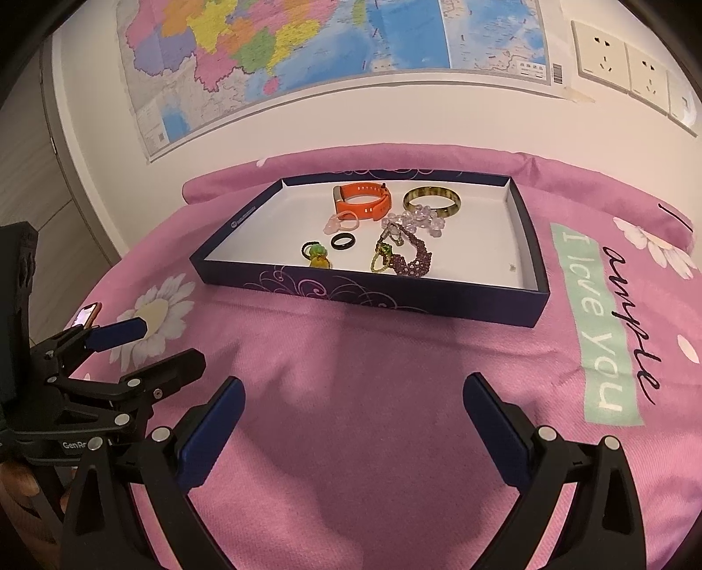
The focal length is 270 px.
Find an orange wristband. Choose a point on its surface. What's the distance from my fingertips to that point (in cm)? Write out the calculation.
Where the fingertips would meet: at (354, 377), depth ≈ 12.9 cm
Orange wristband: at (376, 210), depth ≈ 25.0 cm
Forward = object depth − fingertip depth = 25.0 − 12.9 = 12.1 cm
Right of the fingertips ≈ 2.2 cm
Down from the fingertips ≈ -12.7 cm
Distance = √(forward² + right² + down²) = √(12.1² + 2.2² + (-12.7)²) = 17.7 cm
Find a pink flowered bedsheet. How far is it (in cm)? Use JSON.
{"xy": [354, 460], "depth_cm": 11.6}
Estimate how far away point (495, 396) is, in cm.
8.2
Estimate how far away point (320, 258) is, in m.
0.21
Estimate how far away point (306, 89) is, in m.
0.31
